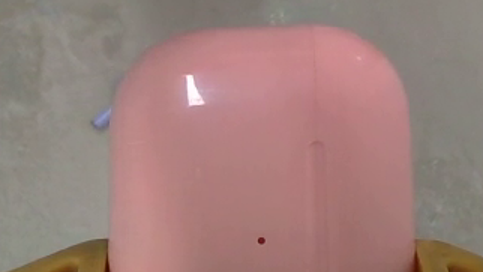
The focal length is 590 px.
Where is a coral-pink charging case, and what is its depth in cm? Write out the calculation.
Pixel: (263, 235)
Endpoints: (111, 224), (413, 224)
Size in pixels = 413 - 111 = 302 px
Real size ≈ 4.2 cm
Depth = focal length * real size / size in pixels = 590 * 4.2 / 302 = 8.2 cm
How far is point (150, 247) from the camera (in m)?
0.08
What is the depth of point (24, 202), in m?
0.25
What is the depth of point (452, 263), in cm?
8.4
